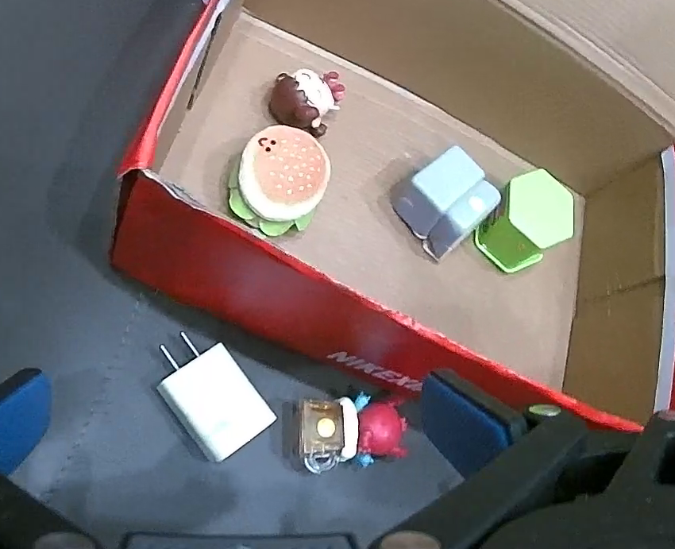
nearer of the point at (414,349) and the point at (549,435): point at (549,435)
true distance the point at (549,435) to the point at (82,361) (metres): 0.227
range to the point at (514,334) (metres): 0.384
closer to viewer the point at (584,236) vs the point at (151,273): point at (151,273)
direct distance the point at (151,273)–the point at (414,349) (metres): 0.125
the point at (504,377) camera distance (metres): 0.246
